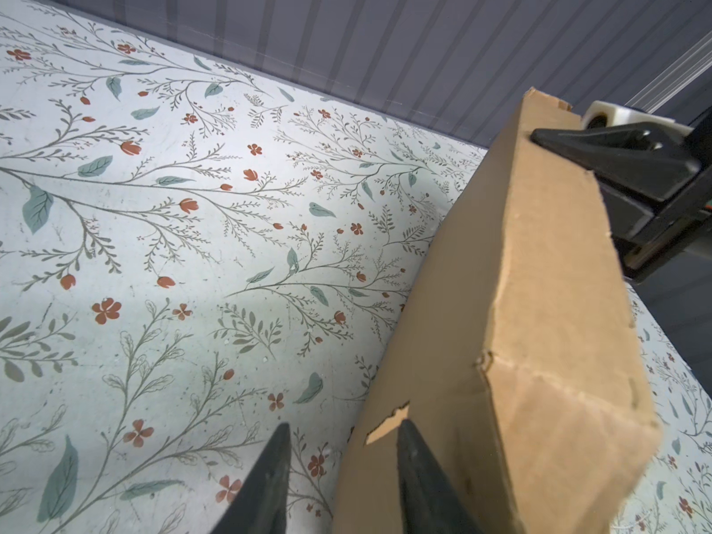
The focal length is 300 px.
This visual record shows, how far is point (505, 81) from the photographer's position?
0.562 m

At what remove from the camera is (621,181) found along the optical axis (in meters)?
0.181

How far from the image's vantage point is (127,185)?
0.804ft

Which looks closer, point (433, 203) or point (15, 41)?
point (15, 41)

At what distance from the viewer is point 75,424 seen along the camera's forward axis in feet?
0.533

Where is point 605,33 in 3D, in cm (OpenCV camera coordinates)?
(42.6, -37.3, 53.1)

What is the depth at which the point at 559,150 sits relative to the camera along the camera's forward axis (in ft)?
0.627

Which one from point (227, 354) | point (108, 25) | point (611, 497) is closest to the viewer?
point (611, 497)

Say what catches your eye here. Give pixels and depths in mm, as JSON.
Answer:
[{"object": "wall", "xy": [486, 80], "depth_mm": 553}]

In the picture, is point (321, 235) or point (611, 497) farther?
point (321, 235)

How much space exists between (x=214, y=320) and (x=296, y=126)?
0.884 feet

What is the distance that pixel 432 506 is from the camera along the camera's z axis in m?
0.063

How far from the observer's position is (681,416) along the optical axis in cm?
44.9

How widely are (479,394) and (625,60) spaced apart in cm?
79.4

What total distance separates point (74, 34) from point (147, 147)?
0.157 m

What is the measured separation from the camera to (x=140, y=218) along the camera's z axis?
0.237m

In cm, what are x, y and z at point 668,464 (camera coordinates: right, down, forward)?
(38.0, 22.6, 38.1)

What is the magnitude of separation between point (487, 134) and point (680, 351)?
1.789 feet
